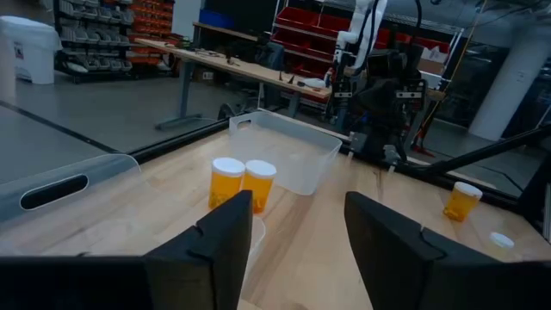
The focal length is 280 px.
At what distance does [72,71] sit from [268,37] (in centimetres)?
251.7

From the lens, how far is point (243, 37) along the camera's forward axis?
3.77 metres

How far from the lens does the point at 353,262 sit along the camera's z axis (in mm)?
361

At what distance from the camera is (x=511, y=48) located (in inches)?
160.87

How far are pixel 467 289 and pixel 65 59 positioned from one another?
14.882 ft

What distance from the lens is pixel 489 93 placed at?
430.8 centimetres

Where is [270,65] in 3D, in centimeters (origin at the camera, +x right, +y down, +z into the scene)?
(-7.6, -104.5, 314.2)

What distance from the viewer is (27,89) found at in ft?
9.57

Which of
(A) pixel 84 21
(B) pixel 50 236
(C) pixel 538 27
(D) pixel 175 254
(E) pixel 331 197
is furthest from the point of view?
(C) pixel 538 27

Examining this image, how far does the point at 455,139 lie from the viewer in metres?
4.56

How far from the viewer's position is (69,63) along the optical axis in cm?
348.0

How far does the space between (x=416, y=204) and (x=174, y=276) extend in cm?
60.2

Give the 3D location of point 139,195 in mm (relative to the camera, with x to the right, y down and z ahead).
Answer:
(-186, 52, 375)

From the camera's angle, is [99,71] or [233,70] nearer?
[233,70]

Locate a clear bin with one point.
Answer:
[288,151]

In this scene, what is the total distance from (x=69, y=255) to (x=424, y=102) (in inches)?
21.76

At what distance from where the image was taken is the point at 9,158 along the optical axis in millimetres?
1785

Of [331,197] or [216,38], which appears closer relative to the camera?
[331,197]
